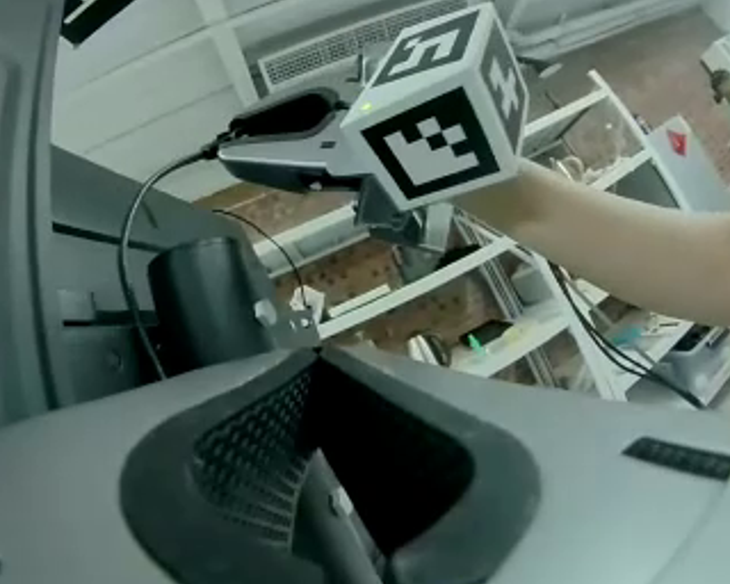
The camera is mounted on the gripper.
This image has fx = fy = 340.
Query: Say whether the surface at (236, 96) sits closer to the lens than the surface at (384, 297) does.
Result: no
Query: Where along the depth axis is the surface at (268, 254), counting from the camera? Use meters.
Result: 1.78 meters
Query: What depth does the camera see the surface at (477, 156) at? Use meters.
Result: 0.15 meters
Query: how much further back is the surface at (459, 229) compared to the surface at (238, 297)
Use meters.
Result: 2.13 meters
